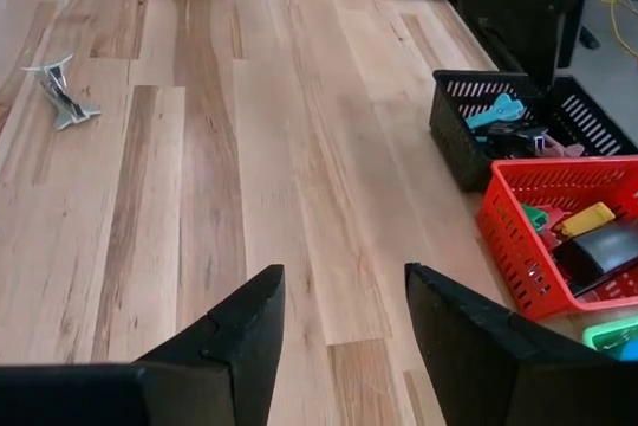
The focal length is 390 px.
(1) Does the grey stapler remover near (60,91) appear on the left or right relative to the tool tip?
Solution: Left
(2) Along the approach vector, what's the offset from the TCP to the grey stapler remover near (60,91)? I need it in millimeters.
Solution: 229 mm
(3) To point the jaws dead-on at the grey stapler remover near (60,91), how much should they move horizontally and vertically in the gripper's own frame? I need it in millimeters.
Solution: Left by 219 mm, up by 39 mm
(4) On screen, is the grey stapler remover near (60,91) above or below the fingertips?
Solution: Above
